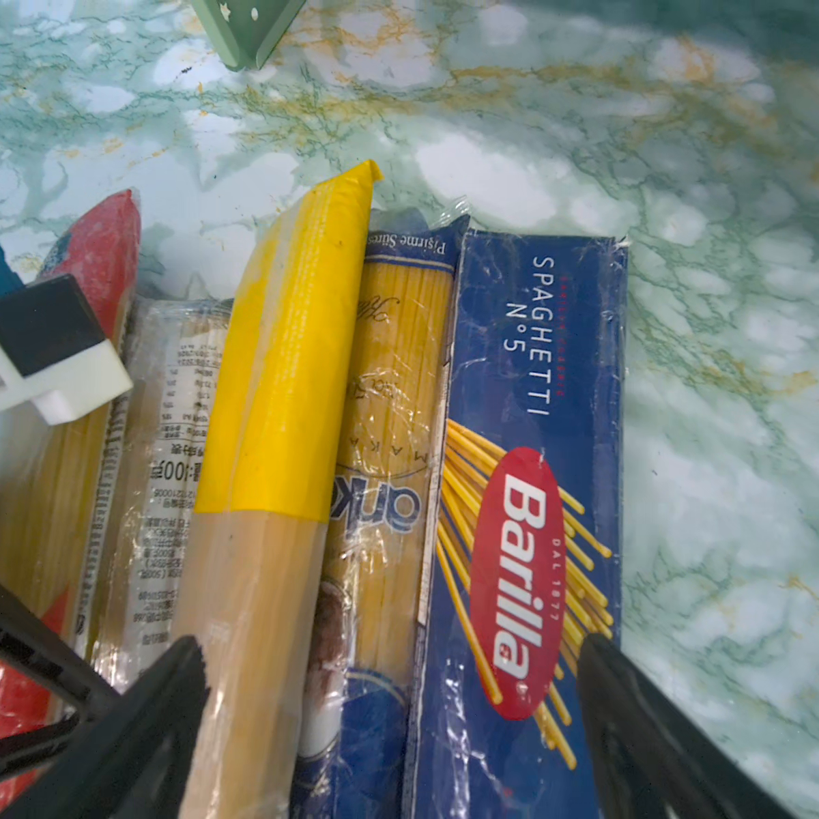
Scanning the photo from its right edge to its left, does the centre come after or before the red-ended bag at pixel (x=94, y=261)? Before
Would turning the camera left swing it toward or away from the Barilla box at pixel (x=534, y=424)? Away from
